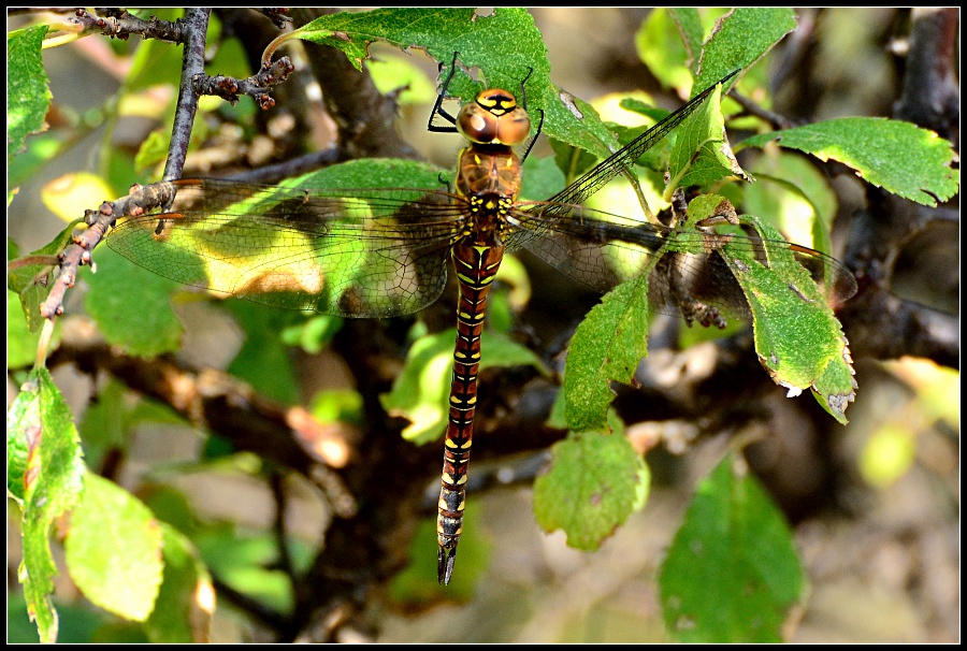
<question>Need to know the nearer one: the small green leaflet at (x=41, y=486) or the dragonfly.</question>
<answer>the small green leaflet</answer>
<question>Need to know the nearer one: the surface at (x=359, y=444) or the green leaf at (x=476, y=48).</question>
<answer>the green leaf at (x=476, y=48)</answer>
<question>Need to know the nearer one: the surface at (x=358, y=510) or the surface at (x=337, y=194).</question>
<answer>the surface at (x=337, y=194)</answer>
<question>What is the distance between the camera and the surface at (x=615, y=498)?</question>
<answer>about 0.161 m</answer>
